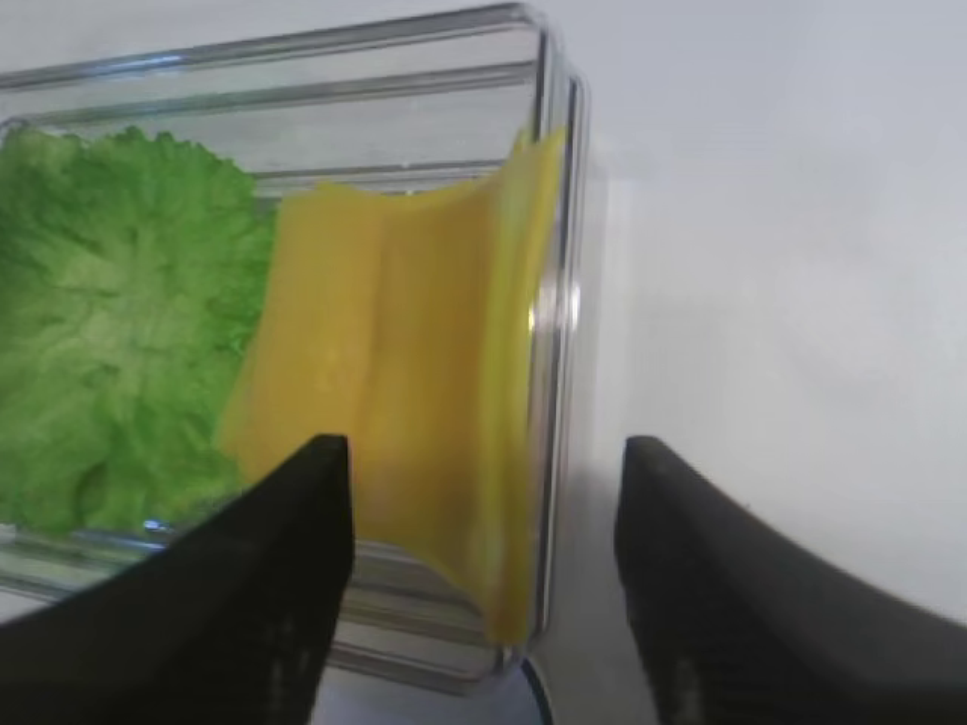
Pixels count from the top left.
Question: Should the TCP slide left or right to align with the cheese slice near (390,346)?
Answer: left

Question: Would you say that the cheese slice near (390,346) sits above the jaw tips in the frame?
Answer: yes

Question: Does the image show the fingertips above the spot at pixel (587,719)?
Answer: yes

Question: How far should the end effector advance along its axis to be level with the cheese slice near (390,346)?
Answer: 0.067 meters

